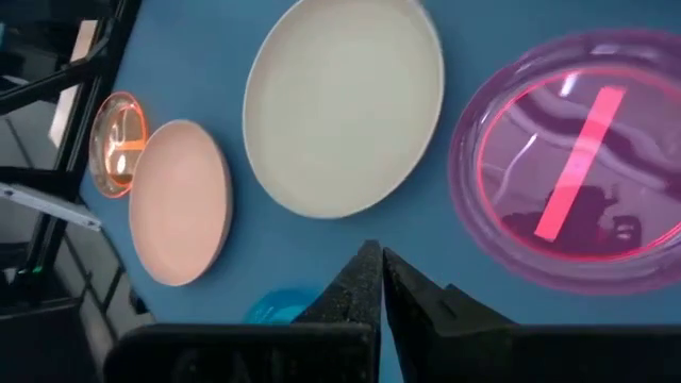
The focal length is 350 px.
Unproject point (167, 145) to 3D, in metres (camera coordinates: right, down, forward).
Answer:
(-0.219, -0.061, 0.433)

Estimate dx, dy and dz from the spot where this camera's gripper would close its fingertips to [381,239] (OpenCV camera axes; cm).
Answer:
(2.2, 2.0, 17.9)

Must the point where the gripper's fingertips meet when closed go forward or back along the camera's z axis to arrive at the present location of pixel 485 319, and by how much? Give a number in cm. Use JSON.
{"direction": "back", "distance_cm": 4.9}

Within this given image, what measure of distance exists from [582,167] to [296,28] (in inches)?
10.50

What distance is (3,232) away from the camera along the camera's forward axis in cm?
299.6

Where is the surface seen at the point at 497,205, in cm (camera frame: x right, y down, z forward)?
(10.9, 0.8, 24.1)

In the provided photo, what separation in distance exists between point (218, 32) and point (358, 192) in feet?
0.93

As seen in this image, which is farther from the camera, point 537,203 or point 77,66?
point 77,66

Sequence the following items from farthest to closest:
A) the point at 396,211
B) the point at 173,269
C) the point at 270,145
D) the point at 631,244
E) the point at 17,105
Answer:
the point at 17,105 → the point at 173,269 → the point at 270,145 → the point at 396,211 → the point at 631,244

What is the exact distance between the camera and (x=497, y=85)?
0.24m

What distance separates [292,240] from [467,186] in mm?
173

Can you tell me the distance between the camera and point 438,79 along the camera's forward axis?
0.797ft

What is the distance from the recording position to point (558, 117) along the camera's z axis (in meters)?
0.22

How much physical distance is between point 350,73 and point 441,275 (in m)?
0.18

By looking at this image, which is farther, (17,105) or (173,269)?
(17,105)

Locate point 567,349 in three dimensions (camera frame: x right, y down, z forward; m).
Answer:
(0.023, 0.016, 0.035)

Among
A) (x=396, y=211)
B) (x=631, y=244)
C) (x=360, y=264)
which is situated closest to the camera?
(x=360, y=264)

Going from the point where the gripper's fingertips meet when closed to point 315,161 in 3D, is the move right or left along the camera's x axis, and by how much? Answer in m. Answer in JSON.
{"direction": "left", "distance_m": 0.035}

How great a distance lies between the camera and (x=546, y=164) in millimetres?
227

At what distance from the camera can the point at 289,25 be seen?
0.33 m

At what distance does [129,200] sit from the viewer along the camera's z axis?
0.50 m

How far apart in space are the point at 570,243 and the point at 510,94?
0.11 metres

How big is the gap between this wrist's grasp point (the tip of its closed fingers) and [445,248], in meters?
0.17

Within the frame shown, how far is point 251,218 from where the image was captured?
36.9 centimetres

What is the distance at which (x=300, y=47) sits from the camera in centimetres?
33.1

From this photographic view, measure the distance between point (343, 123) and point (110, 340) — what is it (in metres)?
2.55

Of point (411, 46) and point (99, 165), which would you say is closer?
point (411, 46)
